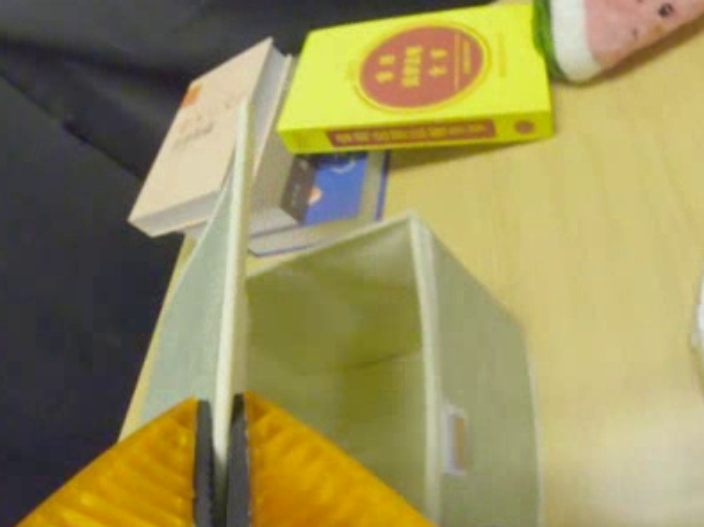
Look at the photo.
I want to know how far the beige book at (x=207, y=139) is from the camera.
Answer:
Approximately 0.634 m
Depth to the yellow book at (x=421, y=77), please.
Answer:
Approximately 0.535 m
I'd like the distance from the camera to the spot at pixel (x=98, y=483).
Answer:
Approximately 0.105 m
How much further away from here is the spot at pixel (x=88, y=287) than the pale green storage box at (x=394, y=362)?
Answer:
Approximately 0.470 m
